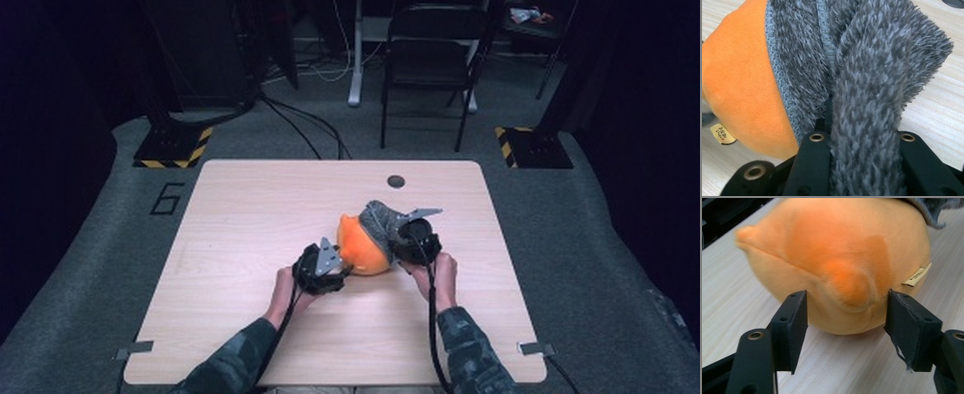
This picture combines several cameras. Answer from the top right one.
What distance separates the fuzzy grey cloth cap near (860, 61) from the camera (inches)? 3.0 inches
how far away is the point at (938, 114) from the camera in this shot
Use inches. 7.0 inches
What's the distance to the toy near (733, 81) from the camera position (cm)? 9.7 centimeters
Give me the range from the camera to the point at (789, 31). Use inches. 3.8 inches
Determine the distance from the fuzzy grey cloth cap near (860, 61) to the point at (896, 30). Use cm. 2.1 centimeters
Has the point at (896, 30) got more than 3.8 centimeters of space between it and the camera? yes
